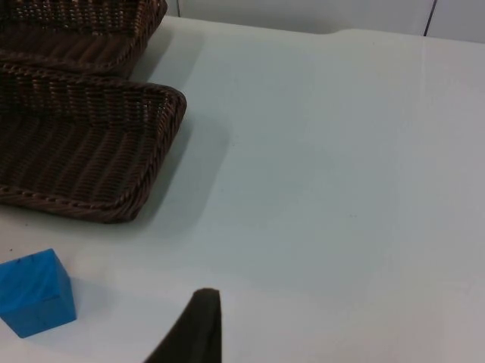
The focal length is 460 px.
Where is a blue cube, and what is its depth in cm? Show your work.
Location: (35, 293)
Opposite edges: (22, 258), (44, 329)
Apparent size = √((44 − 22)² + (329 − 258)²) = 74 px
Physical size ≈ 6.5 cm
Depth = focal length × physical size / apparent size = 460 × 6.5 / 74 = 40.4 cm
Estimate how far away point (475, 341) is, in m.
0.396
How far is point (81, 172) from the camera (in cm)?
51.4
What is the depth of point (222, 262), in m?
0.450
